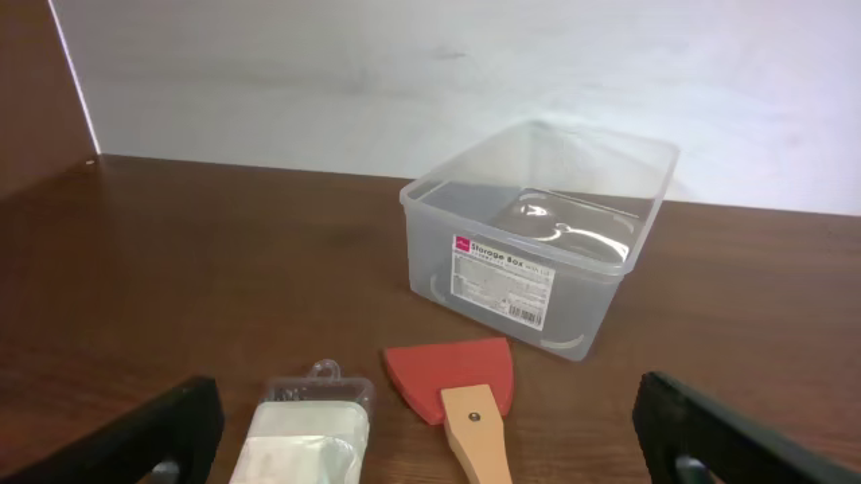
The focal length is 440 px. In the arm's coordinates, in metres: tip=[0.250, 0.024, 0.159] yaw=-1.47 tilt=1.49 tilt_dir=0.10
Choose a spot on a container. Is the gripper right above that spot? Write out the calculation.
Container: at (306, 438)
Where the gripper would land: below the picture
Offset right in the picture: about -0.061 m
Offset up in the picture: about 0.084 m
Picture right, in the arm's axes = (cos(yaw), sin(yaw)) = (cos(-1.47), sin(-1.47)) = (0.101, -0.995)
Picture up, in the arm's axes = (-sin(yaw), cos(yaw)) = (0.995, 0.101)
Move = offset right * picture right + offset up * picture up = -0.061 * (0.101, -0.995) + 0.084 * (0.995, 0.101) = (0.077, 0.069) m
New position = tip + move = (0.250, 0.024) + (0.077, 0.069) = (0.327, 0.093) m
Length of the move = sqrt(0.077^2 + 0.069^2) = 0.103 m
Lined up (within 0.02 m)? 0.103 >= 0.02, so no
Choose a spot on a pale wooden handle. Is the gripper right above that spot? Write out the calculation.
Pale wooden handle: at (474, 418)
Where the gripper would land: below the picture
Offset right in the picture: about 0.036 m
Offset up in the picture: about 0.116 m
Picture right, in the arm's axes = (cos(yaw), sin(yaw)) = (cos(-1.47), sin(-1.47)) = (0.101, -0.995)
Picture up, in the arm's axes = (-sin(yaw), cos(yaw)) = (0.995, 0.101)
Move = offset right * picture right + offset up * picture up = 0.036 * (0.101, -0.995) + 0.116 * (0.995, 0.101) = (0.119, -0.024) m
New position = tip + move = (0.250, 0.024) + (0.119, -0.024) = (0.369, 0.000) m
Length of the move = sqrt(0.119^2 + (-0.024)^2) = 0.121 m
Lined up (within 0.02 m)? 0.121 >= 0.02, so no
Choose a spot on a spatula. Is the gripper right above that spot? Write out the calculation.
Spatula: at (452, 377)
Where the gripper would land: below the picture
Offset right in the picture: about 0.023 m
Offset up in the picture: about 0.152 m
Picture right, in the arm's axes = (cos(yaw), sin(yaw)) = (cos(-1.47), sin(-1.47)) = (0.101, -0.995)
Picture up, in the arm's axes = (-sin(yaw), cos(yaw)) = (0.995, 0.101)
Move = offset right * picture right + offset up * picture up = 0.023 * (0.101, -0.995) + 0.152 * (0.995, 0.101) = (0.154, -0.008) m
New position = tip + move = (0.250, 0.024) + (0.154, -0.008) = (0.404, 0.016) m
Length of the move = sqrt(0.154^2 + (-0.008)^2) = 0.154 m
Lined up (within 0.02 m)? 0.154 >= 0.02, so no
